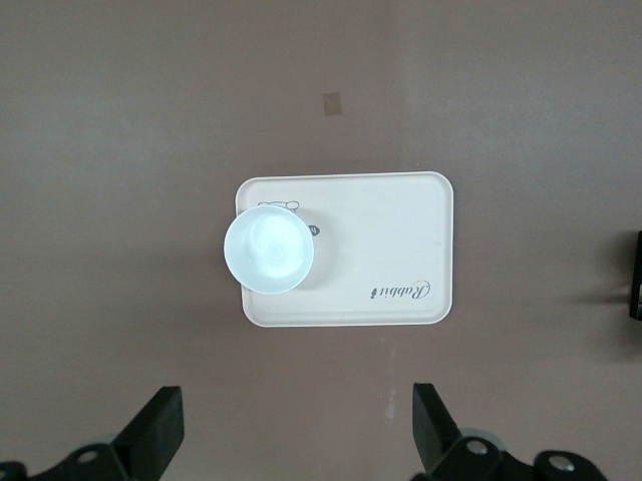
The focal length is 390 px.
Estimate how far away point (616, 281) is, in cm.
55.4
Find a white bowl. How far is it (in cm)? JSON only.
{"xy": [268, 248], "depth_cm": 55.1}
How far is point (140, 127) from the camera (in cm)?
54.8
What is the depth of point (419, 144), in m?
0.536
